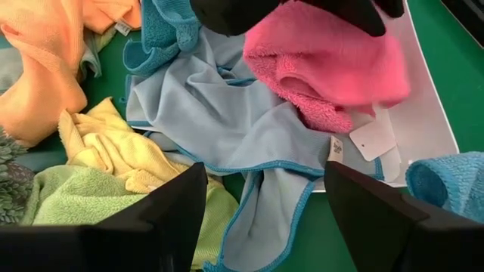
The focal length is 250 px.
Q1. From the wrist camera's point of view, how high or low is the pink towel at (x=333, y=69) relative to the gripper's aim?
A1. 0.033 meters up

Q2. need to line the fingers up with the yellow towel at (x=104, y=146), which way, left or right?
A2. left

Q3. need the TCP aimed at the orange towel at (x=41, y=23), camera frame up or down?
A3. up

Q4. Sideways distance, fingertips to the orange towel at (x=41, y=23)?
A4. 0.273 meters to the left

Q5. How far sideways must you move the gripper to be aligned with the pink towel at (x=333, y=69)?
A5. 0.078 meters to the right

